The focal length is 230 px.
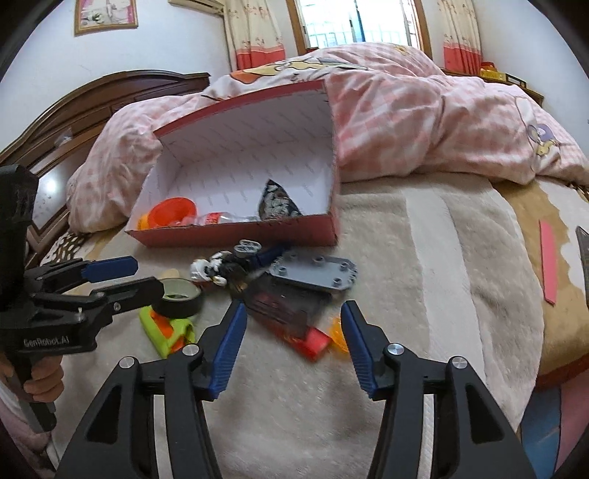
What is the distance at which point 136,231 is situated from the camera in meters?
0.243

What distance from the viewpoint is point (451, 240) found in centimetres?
18.1

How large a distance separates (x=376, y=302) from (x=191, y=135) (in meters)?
0.337

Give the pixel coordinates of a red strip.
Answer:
[548,265]

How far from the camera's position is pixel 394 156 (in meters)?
0.257

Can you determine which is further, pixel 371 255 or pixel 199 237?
pixel 199 237

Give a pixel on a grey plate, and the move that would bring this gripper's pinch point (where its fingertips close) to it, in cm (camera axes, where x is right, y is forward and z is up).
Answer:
(316, 272), offset (1.7, 5.7, 1.6)

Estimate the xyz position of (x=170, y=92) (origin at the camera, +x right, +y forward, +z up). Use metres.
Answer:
(-0.927, 1.200, 1.155)

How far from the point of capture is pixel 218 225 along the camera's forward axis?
0.658 ft

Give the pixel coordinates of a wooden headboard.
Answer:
(92, 99)

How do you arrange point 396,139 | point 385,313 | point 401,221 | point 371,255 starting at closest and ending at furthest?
point 385,313 < point 371,255 < point 401,221 < point 396,139

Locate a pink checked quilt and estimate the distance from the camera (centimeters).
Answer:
(423, 122), 23.3 centimeters

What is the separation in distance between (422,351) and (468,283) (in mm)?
79

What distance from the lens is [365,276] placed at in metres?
0.181

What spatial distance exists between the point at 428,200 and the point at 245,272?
0.714 feet

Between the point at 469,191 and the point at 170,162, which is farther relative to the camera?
the point at 170,162

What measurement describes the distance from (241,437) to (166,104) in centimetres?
58.3

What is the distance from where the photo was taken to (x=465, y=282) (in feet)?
0.493

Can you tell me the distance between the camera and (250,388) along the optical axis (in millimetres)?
129

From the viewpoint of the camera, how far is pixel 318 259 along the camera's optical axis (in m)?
0.200

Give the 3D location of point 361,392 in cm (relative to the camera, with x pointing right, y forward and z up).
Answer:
(4.1, 11.5, -8.9)
